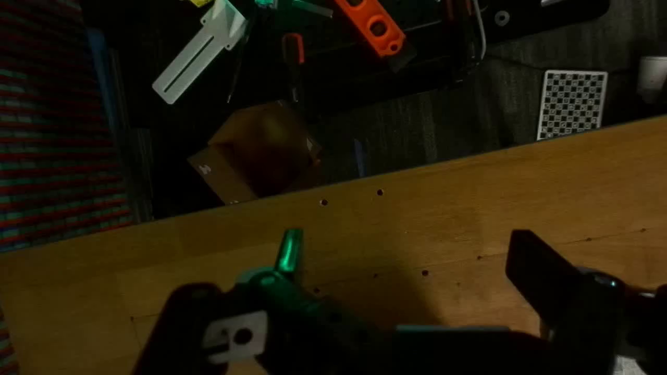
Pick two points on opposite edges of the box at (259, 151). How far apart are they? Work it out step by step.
True span ≈ 42.8 cm
Opposite edges: (193, 166), (313, 139)
Span in the image = √((313 − 193)² + (166 − 139)²) = 123 px
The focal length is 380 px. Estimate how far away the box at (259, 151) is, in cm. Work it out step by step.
Distance = focal length × true span / span in the image = 380 × 42.8 / 123 = 132.2 cm
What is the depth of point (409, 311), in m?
0.556
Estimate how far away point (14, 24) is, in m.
1.068
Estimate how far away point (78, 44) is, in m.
1.332
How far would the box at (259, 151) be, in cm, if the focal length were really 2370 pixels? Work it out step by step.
Distance = focal length × true span / span in the image = 2370 × 42.8 / 123 = 824.7 cm
